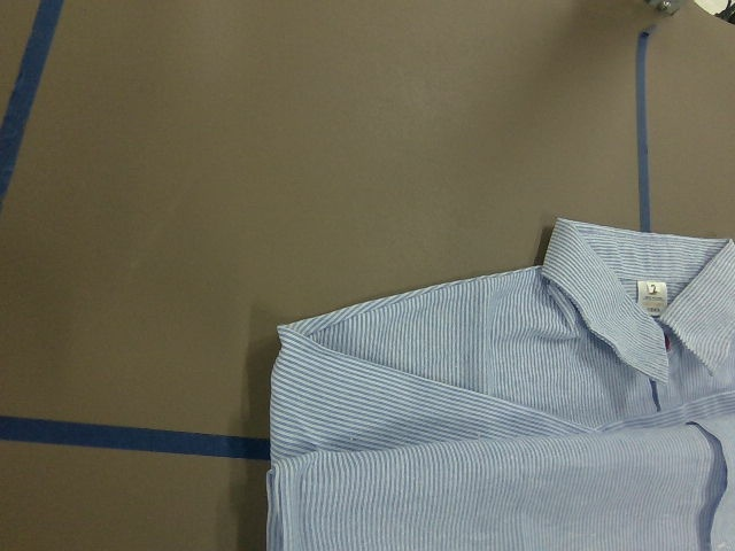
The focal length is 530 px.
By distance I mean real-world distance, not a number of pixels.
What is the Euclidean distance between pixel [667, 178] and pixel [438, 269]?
21.9 cm or so.
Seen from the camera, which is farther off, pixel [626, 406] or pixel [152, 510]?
Looks like pixel [626, 406].
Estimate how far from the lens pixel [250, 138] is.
That's 29.4 cm.
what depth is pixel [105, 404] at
It's roughly 24.3 cm from the lens.
